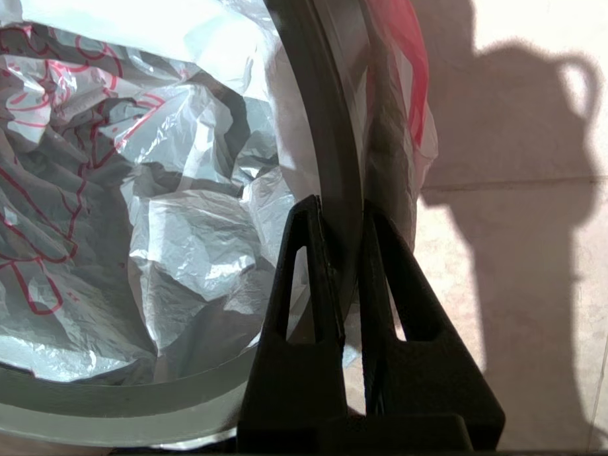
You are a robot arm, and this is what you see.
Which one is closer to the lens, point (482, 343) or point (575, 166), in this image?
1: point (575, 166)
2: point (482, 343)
1
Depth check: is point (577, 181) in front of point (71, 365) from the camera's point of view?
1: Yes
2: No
2
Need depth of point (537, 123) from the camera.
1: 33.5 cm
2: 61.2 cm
1
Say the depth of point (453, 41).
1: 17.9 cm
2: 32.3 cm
2
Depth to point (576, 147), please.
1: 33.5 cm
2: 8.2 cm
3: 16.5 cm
1
